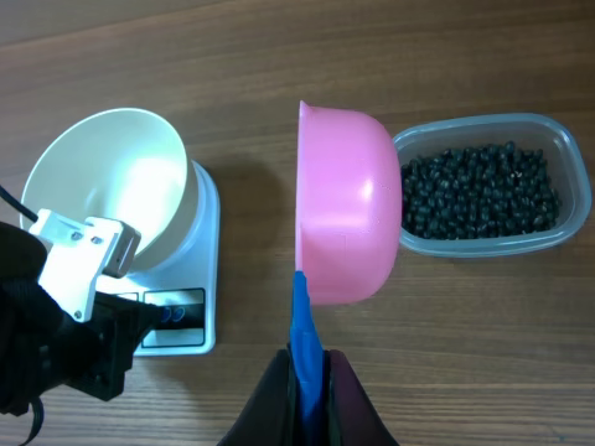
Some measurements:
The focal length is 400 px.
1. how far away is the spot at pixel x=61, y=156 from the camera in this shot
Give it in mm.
403 mm.
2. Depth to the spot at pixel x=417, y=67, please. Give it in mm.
459 mm.
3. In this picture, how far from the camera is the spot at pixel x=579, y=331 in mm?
333 mm.
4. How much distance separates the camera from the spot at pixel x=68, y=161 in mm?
409 mm.
